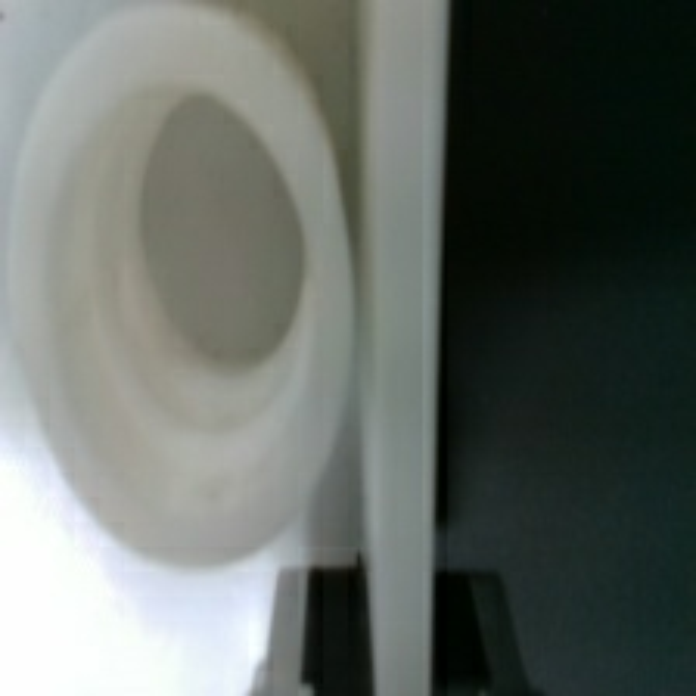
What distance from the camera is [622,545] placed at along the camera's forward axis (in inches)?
4.06

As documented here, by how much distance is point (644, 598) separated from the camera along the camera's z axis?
10.6 cm

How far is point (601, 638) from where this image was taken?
107 mm

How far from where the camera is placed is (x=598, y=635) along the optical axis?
0.351 feet
